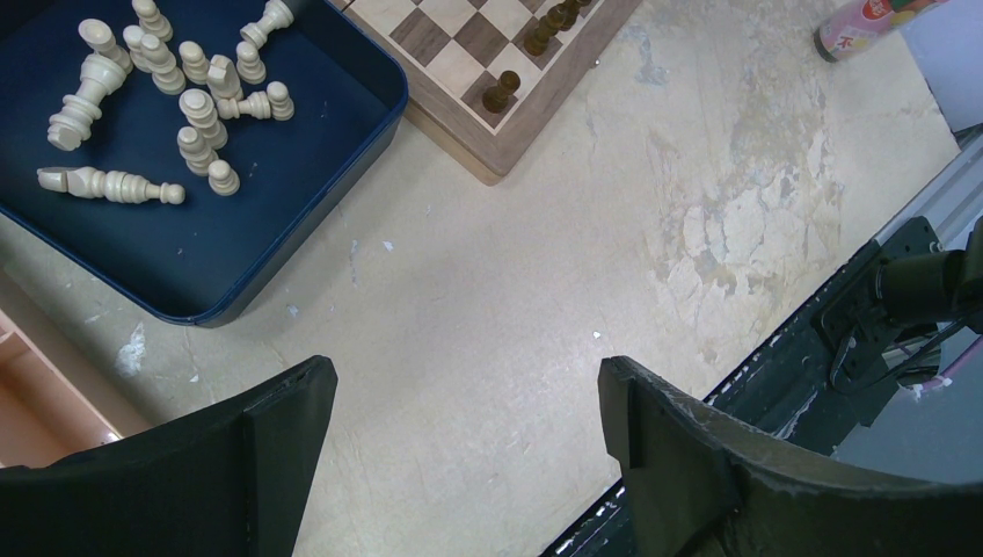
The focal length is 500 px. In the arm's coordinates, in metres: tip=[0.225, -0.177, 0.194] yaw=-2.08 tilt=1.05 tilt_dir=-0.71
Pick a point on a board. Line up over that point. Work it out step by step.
Board: pixel (452, 40)
Where the gripper would land: (390, 371)
Gap right in the picture: about 0.026 m
Gap up in the picture: about 0.217 m
Picture right, in the arm's axes = (cos(yaw), sin(yaw)) = (cos(-2.08), sin(-2.08)) = (-0.487, -0.873)
Picture up, in the arm's axes = (-sin(yaw), cos(yaw)) = (0.873, -0.487)
Move = gap right * picture right + gap up * picture up = 0.026 * (-0.487, -0.873) + 0.217 * (0.873, -0.487) = (0.177, -0.128) m
Goal = tip + move = (0.225, -0.177) + (0.177, -0.128) = (0.402, -0.305) m
Distance to move = sqrt(0.177^2 + (-0.128)^2) = 0.218 m
Already lined up (within 0.02 m)? 0.218 >= 0.02, so no
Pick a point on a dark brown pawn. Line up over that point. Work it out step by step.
Dark brown pawn: pixel (496, 95)
Where the gripper would land: (390, 371)
Gap right in the picture: about 0.054 m
Gap up in the picture: about 0.174 m
Picture right, in the arm's axes = (cos(yaw), sin(yaw)) = (cos(-2.08), sin(-2.08)) = (-0.487, -0.873)
Picture up, in the arm's axes = (-sin(yaw), cos(yaw)) = (0.873, -0.487)
Move = gap right * picture right + gap up * picture up = 0.054 * (-0.487, -0.873) + 0.174 * (0.873, -0.487) = (0.126, -0.132) m
Goal = tip + move = (0.225, -0.177) + (0.126, -0.132) = (0.351, -0.309) m
Distance to move = sqrt(0.126^2 + (-0.132)^2) = 0.182 m
Already lined up (within 0.02 m)? 0.182 >= 0.02, so no
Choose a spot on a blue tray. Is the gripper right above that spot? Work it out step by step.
Blue tray: pixel (189, 258)
Where the gripper would land: (390, 371)
Gap right in the picture: about -0.118 m
Gap up in the picture: about 0.061 m
Picture right, in the arm's axes = (cos(yaw), sin(yaw)) = (cos(-2.08), sin(-2.08)) = (-0.487, -0.873)
Picture up, in the arm's axes = (-sin(yaw), cos(yaw)) = (0.873, -0.487)
Move = gap right * picture right + gap up * picture up = -0.118 * (-0.487, -0.873) + 0.061 * (0.873, -0.487) = (0.111, 0.073) m
Goal = tip + move = (0.225, -0.177) + (0.111, 0.073) = (0.336, -0.104) m
Distance to move = sqrt(0.111^2 + 0.073^2) = 0.133 m
Lined up (within 0.02 m)? 0.133 >= 0.02, so no
